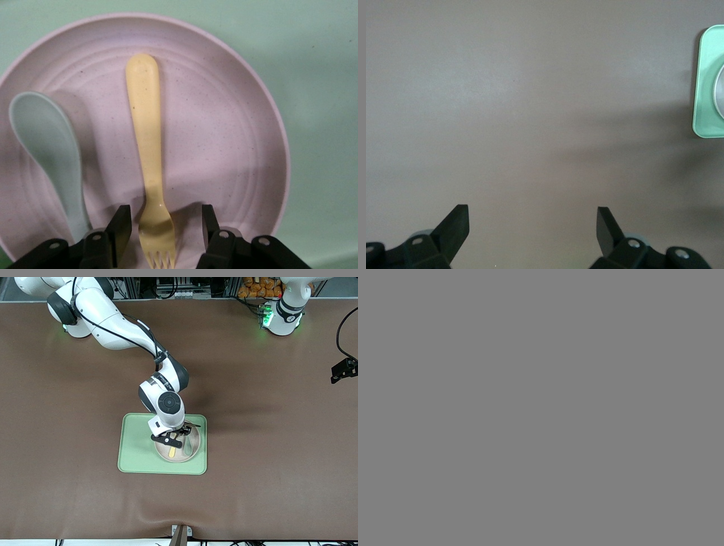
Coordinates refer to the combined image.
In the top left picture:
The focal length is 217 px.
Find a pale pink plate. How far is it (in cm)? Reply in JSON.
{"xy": [224, 129], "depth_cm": 15.5}
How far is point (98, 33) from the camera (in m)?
0.129
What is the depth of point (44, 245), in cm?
10.4
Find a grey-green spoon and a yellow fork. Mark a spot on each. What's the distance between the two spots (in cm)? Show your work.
Grey-green spoon: at (51, 151), depth: about 14.2 cm
Yellow fork: at (150, 163), depth: about 14.9 cm
Difference in the image plane: about 6.5 cm
Depth difference = 14.9 - 14.2 = 0.7 cm
Straight-line distance = sqrt(difference in the image plane^2 + depth difference^2) = sqrt(6.5^2 + 0.7^2) = 6.5 cm
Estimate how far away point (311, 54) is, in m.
0.151
